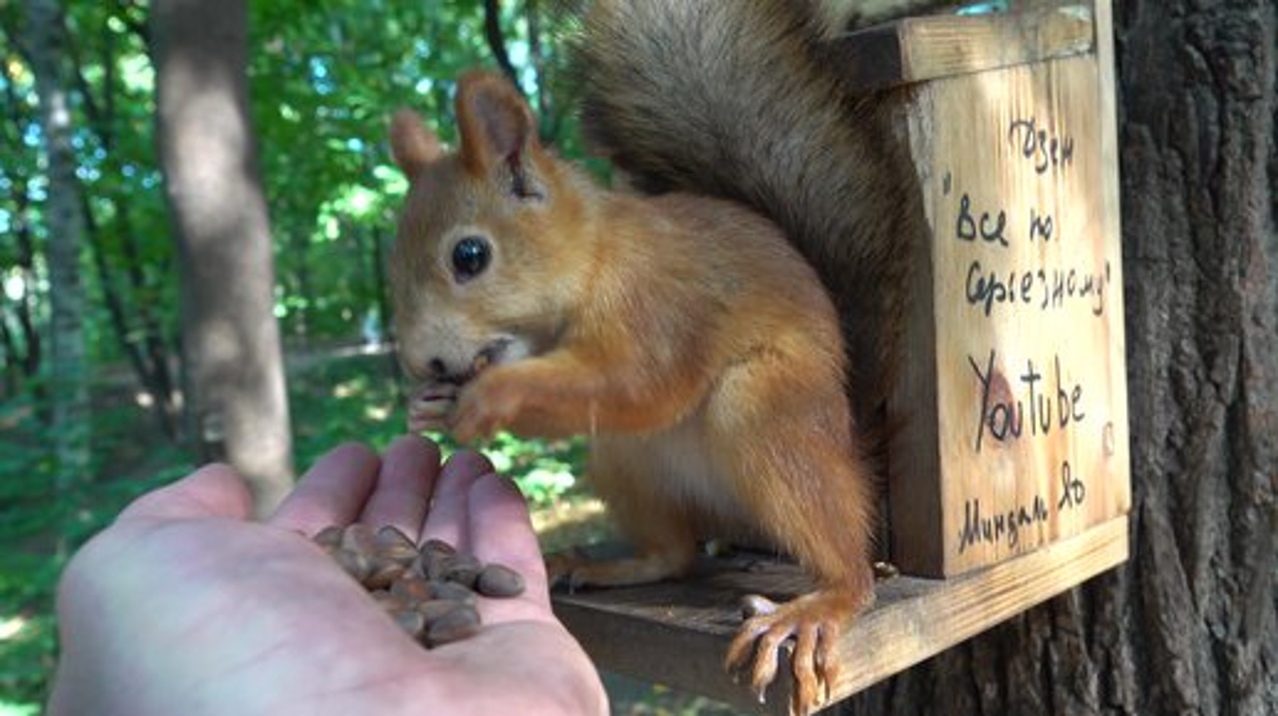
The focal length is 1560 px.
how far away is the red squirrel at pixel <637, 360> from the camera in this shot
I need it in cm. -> 48.3 cm or so.
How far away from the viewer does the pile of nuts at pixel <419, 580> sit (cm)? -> The camera is 45.9 cm from the pile of nuts at pixel <419, 580>.
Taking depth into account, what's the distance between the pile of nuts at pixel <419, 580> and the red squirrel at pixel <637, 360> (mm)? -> 94 mm
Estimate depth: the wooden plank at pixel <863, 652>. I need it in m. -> Somewhere near 0.451 m.
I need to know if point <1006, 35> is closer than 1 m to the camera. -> Yes.
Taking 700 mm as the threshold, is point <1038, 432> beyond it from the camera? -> No.
